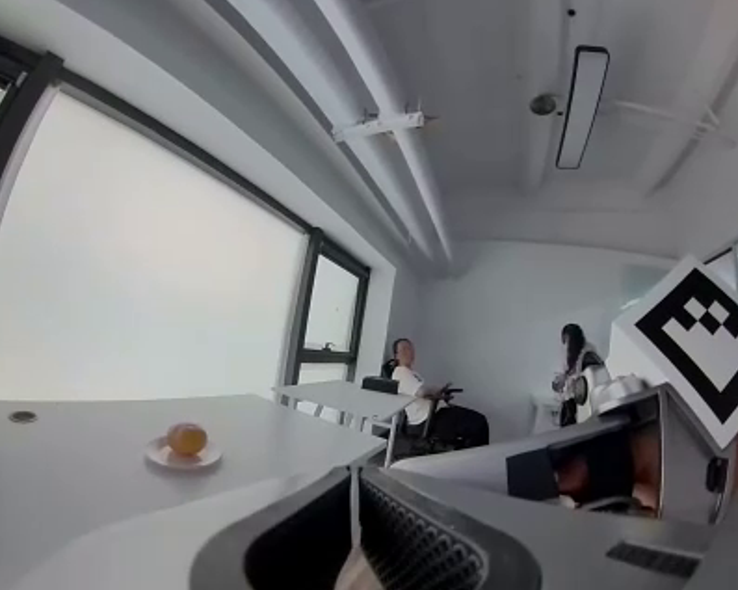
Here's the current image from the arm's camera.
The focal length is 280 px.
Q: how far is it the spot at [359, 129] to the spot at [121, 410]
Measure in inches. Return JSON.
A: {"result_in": 52}
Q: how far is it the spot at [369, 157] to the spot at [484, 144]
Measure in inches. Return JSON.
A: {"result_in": 79}
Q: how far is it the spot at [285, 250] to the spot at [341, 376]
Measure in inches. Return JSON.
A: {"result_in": 49}
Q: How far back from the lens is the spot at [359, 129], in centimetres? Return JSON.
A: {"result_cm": 116}
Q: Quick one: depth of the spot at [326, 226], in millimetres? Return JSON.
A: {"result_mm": 1806}
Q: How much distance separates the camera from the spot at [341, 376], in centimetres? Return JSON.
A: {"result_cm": 238}
